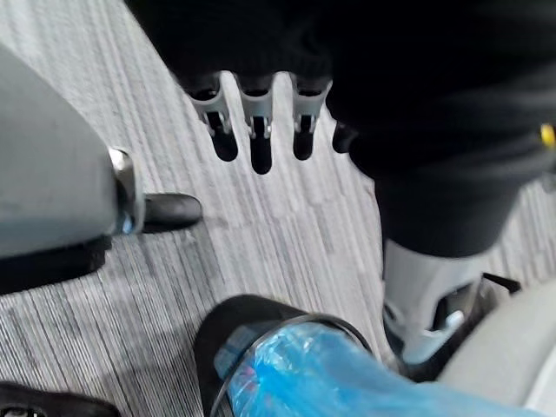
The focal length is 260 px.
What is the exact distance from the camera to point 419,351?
76 mm

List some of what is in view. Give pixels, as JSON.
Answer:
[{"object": "bin", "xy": [216, 339]}]

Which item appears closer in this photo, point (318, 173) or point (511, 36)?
point (511, 36)

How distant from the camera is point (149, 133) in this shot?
44.7 centimetres

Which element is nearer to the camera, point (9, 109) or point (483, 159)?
point (483, 159)

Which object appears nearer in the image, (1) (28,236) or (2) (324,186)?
(1) (28,236)

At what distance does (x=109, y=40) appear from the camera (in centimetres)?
43.2

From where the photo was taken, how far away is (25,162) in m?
0.10

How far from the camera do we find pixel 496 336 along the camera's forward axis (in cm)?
52.2

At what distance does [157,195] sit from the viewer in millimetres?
434

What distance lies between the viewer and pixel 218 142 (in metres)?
0.16

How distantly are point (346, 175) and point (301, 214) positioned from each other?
6.21 inches

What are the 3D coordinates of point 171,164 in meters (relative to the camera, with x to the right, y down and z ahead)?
(-0.199, -0.090, 0.459)

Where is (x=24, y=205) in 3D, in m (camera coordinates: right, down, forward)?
(-0.103, -0.004, 0.102)

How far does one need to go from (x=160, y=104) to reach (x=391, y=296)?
1.663ft

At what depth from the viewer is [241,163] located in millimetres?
515

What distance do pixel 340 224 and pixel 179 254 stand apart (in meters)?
0.35

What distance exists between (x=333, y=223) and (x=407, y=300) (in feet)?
1.75
